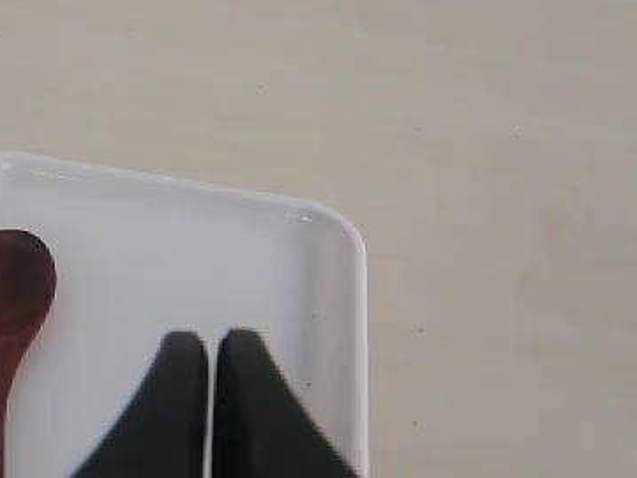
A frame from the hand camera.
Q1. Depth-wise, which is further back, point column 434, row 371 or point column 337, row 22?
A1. Probably point column 337, row 22.

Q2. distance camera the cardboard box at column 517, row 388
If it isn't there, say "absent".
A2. absent

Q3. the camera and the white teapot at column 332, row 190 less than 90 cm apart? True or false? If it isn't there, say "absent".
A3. absent

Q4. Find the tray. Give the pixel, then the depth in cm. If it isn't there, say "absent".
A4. column 263, row 258, 39.0 cm

